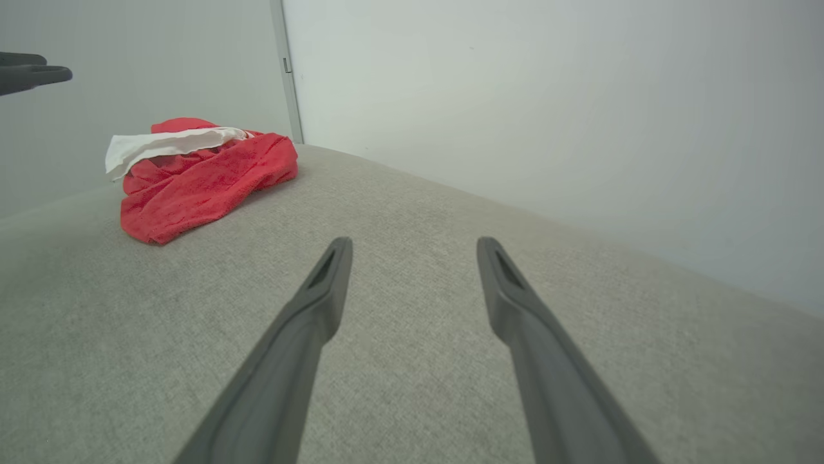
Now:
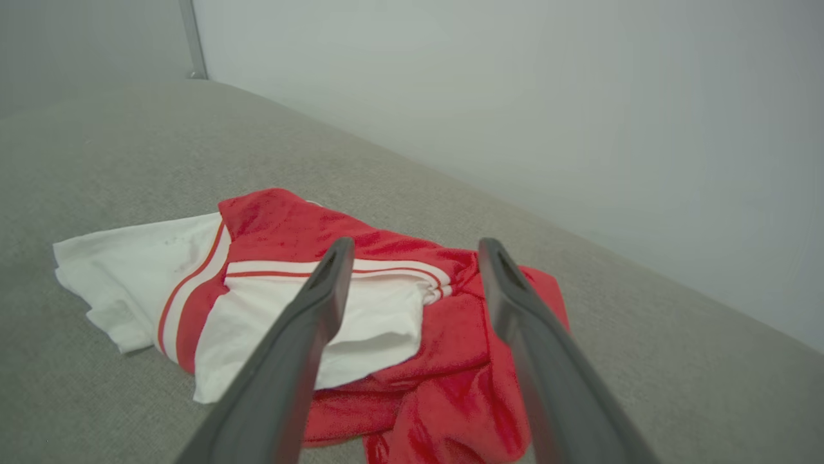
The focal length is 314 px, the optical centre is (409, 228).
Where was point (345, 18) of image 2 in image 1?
[437, 68]
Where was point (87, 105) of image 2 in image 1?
hidden
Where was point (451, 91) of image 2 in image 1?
[563, 129]
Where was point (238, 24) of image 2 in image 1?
[333, 91]
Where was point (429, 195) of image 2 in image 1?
[562, 253]
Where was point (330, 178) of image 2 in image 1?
[431, 233]
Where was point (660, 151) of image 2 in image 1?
out of view
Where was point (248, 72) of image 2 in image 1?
[340, 134]
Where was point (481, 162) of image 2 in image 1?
[607, 210]
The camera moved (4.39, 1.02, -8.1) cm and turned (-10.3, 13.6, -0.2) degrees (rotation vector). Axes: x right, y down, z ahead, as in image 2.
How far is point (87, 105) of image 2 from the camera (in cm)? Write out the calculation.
In image 1: hidden, so can't triangulate
Estimated depth ≈ 41.8 cm
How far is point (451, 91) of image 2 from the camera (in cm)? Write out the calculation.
In image 1: (563, 129)
Lens distortion: small
Without the rotation = (563, 129) rotated by (10.3, -13.6, 0.2) degrees = (487, 74)
Parallax in x = 487 − 451 = 36 px
Pixels from centre = 487 − 409 = 78 px
Depth = (focal length × move right − pixels from centre × move ahead) ÷ parallax = (314 × 4.39 − 78 × (-8.1)) ÷ 36 = (1378.46 − (-631.8)) ÷ 36 = 2010.26 ÷ 36 = 55.8 cm
